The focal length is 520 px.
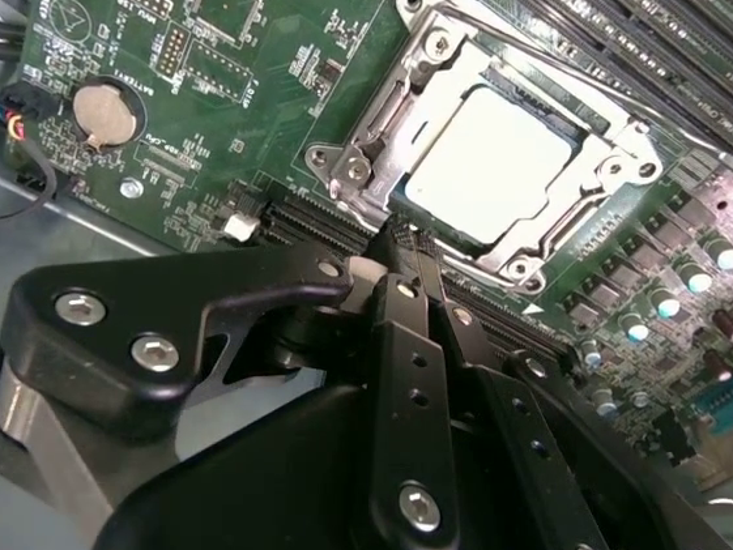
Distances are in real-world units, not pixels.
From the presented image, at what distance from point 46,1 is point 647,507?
198mm

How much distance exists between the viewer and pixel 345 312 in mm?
111

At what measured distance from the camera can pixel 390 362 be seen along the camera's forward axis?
0.288 feet

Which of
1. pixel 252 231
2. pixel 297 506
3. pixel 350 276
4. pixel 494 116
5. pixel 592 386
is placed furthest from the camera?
pixel 592 386

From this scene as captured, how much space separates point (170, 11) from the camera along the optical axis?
15.3cm

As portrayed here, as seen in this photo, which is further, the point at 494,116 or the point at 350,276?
the point at 494,116

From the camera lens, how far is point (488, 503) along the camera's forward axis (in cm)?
7.6

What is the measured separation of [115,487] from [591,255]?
0.175 metres

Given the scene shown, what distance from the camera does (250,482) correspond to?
0.207 ft

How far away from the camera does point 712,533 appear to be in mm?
85

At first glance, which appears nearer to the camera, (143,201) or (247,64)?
(247,64)

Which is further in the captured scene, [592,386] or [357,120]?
[592,386]

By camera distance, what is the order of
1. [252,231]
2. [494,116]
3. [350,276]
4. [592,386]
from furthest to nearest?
[592,386] → [252,231] → [494,116] → [350,276]

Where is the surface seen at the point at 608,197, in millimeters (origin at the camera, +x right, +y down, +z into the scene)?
(81, -26, 173)

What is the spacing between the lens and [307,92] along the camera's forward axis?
164mm

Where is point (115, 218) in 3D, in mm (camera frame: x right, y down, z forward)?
(-94, -21, 194)

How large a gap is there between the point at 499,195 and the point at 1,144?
17.9 cm

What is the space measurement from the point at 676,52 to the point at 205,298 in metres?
0.149

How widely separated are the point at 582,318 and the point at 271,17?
0.497 feet

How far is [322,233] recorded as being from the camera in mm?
188

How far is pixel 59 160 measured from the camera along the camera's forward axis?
0.596ft

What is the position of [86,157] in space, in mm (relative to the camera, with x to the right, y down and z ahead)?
(-98, -41, 180)
